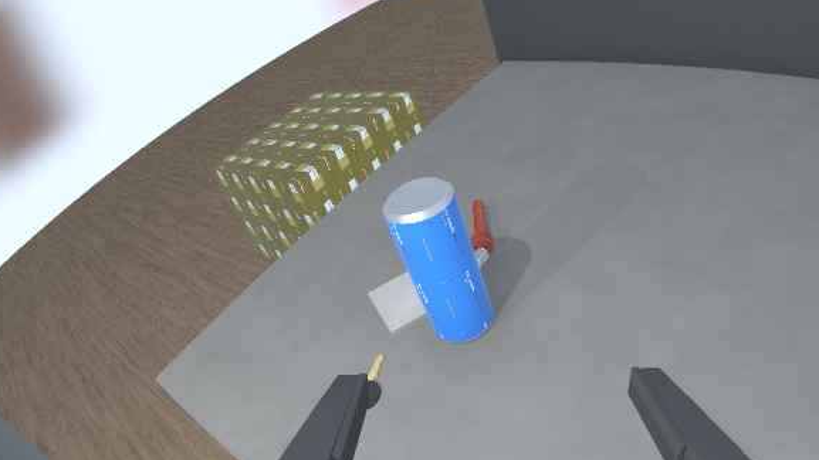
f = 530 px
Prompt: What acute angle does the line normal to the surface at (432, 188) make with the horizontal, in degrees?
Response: ~90 deg

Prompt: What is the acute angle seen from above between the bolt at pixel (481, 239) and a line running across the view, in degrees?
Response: ~87 deg

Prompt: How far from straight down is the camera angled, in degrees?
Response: ~56 deg

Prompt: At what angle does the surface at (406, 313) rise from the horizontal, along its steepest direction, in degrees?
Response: ~1 deg

